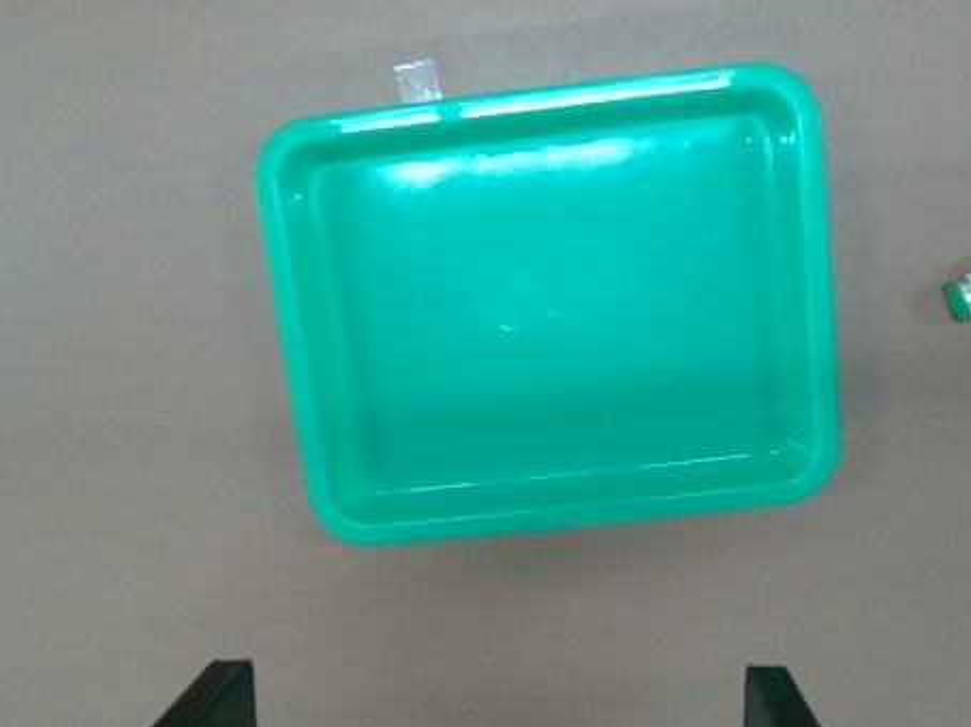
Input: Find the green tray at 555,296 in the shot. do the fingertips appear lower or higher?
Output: In the shot, the fingertips appear lower than the green tray at 555,296.
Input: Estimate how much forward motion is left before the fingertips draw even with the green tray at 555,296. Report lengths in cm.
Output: Around 36.6 cm to go.
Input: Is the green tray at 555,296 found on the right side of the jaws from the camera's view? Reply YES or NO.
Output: YES
